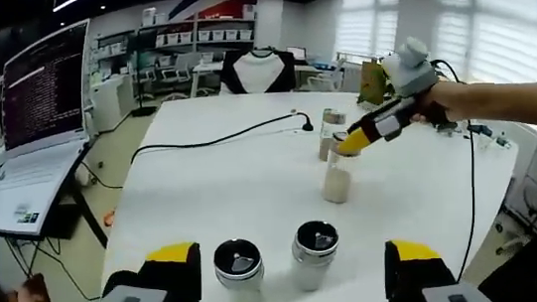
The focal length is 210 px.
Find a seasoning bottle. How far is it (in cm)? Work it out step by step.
Pixel: (337, 182)
Edges: (328, 164), (352, 170)
Size in pixels = sqrt((352 - 328)**2 + (170 - 164)**2) = 25 px
Real size ~ 4.2 cm
Distance from the camera = focal length * real size / size in pixels = 210 * 4.2 / 25 = 35.3 cm
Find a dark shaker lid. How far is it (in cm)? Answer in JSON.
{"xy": [238, 256], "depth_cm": 16.1}
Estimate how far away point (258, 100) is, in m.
0.988
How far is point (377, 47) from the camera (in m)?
2.939
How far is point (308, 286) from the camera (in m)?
0.209
